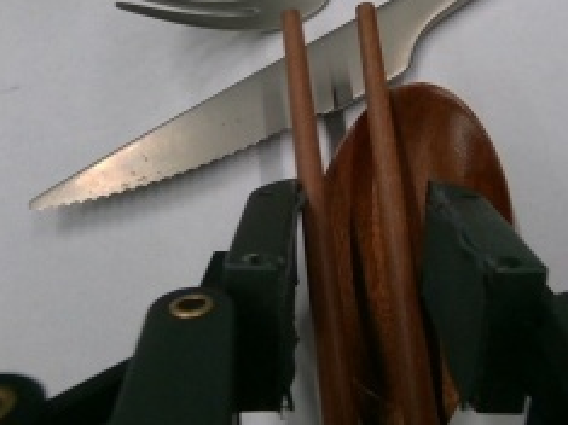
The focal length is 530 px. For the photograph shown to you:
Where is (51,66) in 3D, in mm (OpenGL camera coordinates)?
(-64, 41, -146)

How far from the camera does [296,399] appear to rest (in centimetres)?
11.0

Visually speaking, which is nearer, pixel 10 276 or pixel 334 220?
pixel 334 220

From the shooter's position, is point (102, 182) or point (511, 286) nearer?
point (511, 286)

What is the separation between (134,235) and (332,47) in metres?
0.068

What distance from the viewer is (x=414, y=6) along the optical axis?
13.7 cm

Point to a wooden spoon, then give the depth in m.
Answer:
(455, 136), 0.096 m

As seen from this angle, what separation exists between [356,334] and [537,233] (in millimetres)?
56

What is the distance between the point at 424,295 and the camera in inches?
3.43

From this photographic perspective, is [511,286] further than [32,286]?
No

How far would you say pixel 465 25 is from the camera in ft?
0.458

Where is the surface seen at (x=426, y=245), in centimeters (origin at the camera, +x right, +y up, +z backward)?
(2.4, -0.5, -8.7)

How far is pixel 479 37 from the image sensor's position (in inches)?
5.43

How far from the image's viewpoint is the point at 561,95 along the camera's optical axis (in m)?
0.130

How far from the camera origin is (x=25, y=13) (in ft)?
0.504

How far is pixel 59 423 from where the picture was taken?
0.061 meters

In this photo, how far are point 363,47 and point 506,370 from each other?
68 millimetres

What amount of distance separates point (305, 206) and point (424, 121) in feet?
0.092
